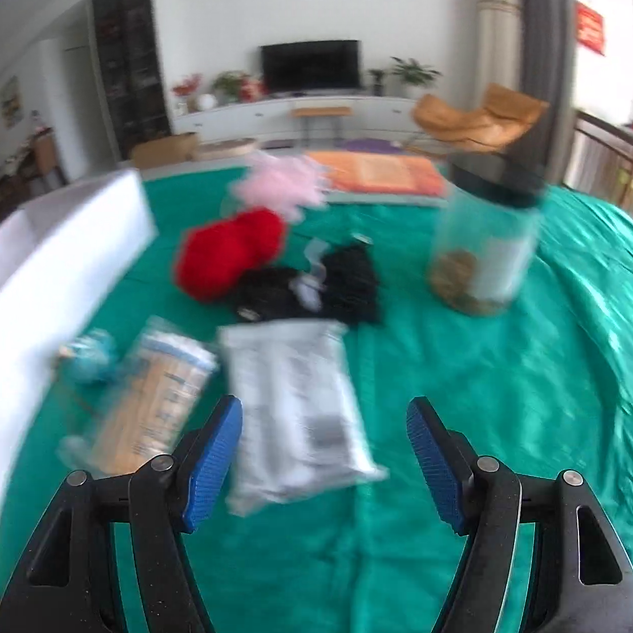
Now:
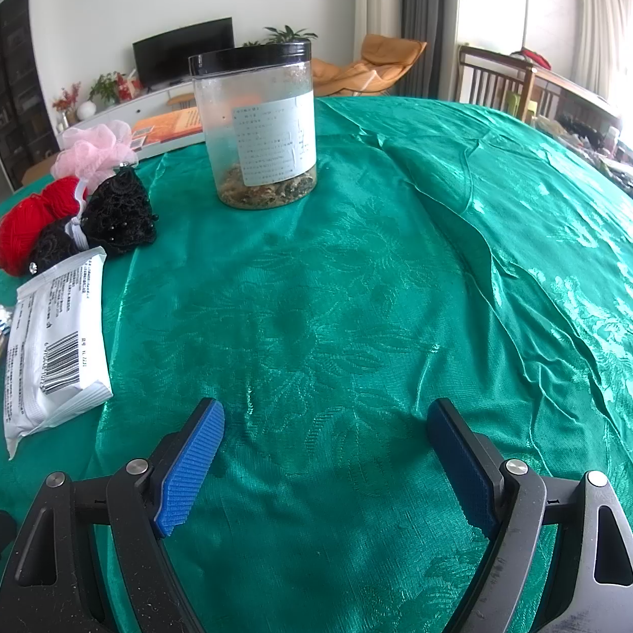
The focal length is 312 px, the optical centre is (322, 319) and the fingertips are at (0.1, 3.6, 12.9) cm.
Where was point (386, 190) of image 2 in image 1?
[558, 318]
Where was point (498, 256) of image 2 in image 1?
[621, 394]
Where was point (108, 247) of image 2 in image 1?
[340, 318]
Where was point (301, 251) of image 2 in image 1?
[511, 372]
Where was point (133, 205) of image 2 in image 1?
[370, 284]
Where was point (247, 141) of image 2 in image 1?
[492, 265]
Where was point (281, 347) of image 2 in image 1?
[504, 454]
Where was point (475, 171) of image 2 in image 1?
[610, 299]
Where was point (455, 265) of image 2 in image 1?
[596, 400]
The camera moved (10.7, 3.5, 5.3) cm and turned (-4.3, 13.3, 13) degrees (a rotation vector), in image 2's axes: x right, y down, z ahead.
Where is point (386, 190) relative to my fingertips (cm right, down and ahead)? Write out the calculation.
Match in image 1: (558, 318)
Lens distortion: too large to triangulate
Estimated depth ≈ 22.4 cm
Right of the camera ≈ 5.0 cm
Down from the camera ≈ -10.0 cm
From the fingertips = (right, down, depth) − fingertips = (5.0, -10.0, 22.4) − (0.1, 3.6, 12.9) = (4.9, -13.6, 9.5) cm
If I closed now, would that point be between the fingertips? no
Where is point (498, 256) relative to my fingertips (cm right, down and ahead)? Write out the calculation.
Match in image 1: (621, 394)
Lens distortion: too large to triangulate
Estimated depth ≈ 17.4 cm
Right of the camera ≈ 11.3 cm
Down from the camera ≈ -4.1 cm
From the fingertips = (right, down, depth) − fingertips = (11.3, -4.1, 17.4) − (0.1, 3.6, 12.9) = (11.2, -7.7, 4.5) cm
If I closed now, would that point be between the fingertips? no
